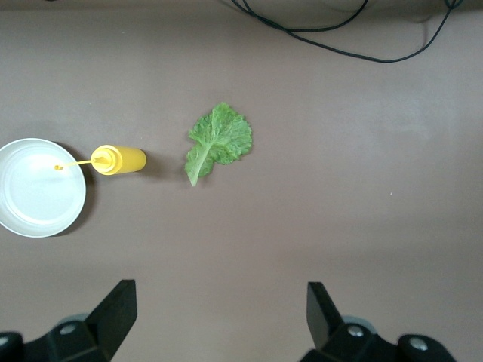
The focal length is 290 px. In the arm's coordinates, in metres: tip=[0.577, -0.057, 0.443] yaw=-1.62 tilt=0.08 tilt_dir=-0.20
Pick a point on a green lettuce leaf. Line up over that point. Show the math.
Green lettuce leaf: at (222, 133)
Going straight down, the gripper lands at: (233, 203)
Error right in the image ≈ -0.020 m
Error up in the image ≈ 0.141 m
Image right, in the arm's axes = (cos(yaw), sin(yaw)) = (cos(-1.62), sin(-1.62)) = (-0.049, -0.999)
Image up, in the arm's axes = (-sin(yaw), cos(yaw)) = (0.999, -0.049)
Move = error right · image right + error up · image up = -0.020 · (-0.049, -0.999) + 0.141 · (0.999, -0.049) = (0.142, 0.013) m
Goal = tip + move = (0.577, -0.057) + (0.142, 0.013) = (0.719, -0.044) m
Length of the move = √(0.142² + 0.013²) = 0.143 m
Lined up before the move (within 0.02 m)? 0.143 ≥ 0.02, so no
